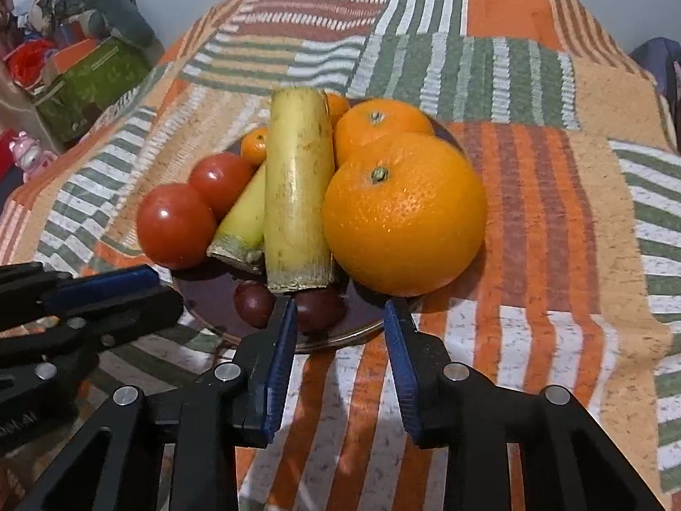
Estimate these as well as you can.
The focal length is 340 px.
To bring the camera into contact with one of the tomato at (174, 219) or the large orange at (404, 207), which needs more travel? the tomato
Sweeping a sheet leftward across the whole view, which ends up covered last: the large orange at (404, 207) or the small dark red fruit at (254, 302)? the small dark red fruit
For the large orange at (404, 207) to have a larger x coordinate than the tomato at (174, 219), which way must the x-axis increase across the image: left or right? right
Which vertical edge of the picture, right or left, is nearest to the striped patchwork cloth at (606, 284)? right
